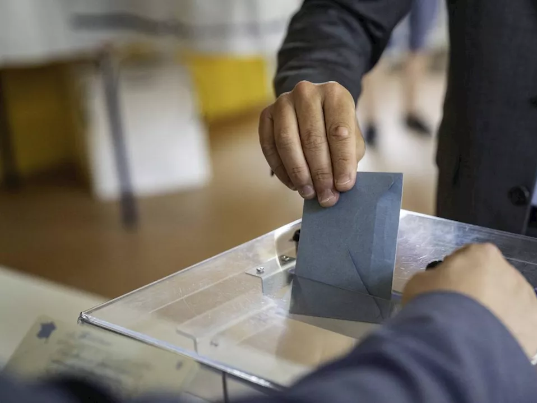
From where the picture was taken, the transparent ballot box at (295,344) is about 113.0 centimetres away.
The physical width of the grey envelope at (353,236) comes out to 10.4 centimetres.
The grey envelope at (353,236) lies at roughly 125.4 centimetres from the camera.
